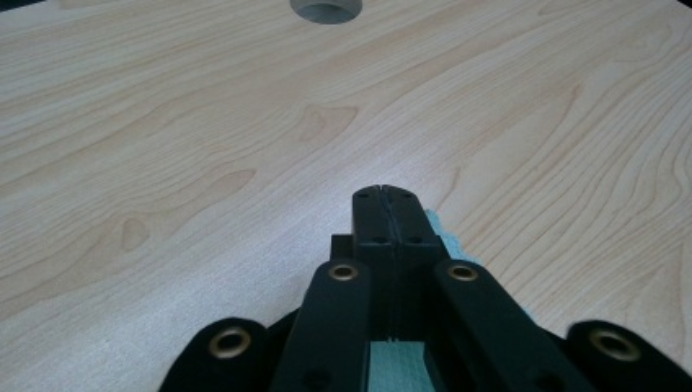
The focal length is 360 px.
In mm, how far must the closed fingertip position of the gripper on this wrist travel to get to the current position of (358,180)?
63

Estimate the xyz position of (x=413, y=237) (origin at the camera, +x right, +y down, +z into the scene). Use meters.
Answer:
(0.016, 0.010, 0.086)

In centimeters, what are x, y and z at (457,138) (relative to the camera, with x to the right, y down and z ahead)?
(6.1, -3.2, 19.4)

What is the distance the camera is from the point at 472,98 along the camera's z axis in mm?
210

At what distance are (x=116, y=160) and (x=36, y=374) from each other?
0.091 metres

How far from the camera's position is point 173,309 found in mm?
138

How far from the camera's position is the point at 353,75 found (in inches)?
8.29

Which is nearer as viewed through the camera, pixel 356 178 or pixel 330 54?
pixel 356 178

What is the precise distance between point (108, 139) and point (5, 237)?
0.058 meters

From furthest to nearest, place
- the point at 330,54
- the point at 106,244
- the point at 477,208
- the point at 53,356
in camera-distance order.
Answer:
1. the point at 330,54
2. the point at 477,208
3. the point at 106,244
4. the point at 53,356

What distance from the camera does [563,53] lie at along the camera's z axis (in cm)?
24.0

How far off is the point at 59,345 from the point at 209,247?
6.1 cm

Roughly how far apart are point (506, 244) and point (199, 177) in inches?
5.80

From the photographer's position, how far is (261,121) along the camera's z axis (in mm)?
187

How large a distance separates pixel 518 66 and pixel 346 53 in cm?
11.2

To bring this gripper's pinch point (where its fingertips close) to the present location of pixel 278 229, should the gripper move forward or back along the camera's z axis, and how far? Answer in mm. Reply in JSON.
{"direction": "forward", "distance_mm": 45}

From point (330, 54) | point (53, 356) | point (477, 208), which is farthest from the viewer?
point (330, 54)

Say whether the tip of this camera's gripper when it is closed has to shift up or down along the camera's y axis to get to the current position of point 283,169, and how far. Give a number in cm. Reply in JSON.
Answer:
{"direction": "up", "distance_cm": 2.1}

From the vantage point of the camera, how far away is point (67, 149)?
169 mm

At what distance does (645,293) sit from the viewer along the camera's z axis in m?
0.158

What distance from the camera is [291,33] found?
0.224 m

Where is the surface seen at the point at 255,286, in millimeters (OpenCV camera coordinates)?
(-37, 37, 145)

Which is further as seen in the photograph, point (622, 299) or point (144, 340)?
point (622, 299)

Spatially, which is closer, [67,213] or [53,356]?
[53,356]

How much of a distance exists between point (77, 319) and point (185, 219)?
0.053 metres

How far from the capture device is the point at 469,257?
157 mm

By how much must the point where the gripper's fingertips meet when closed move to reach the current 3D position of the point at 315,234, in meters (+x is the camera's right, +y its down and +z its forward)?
(-0.023, 0.009, 0.045)
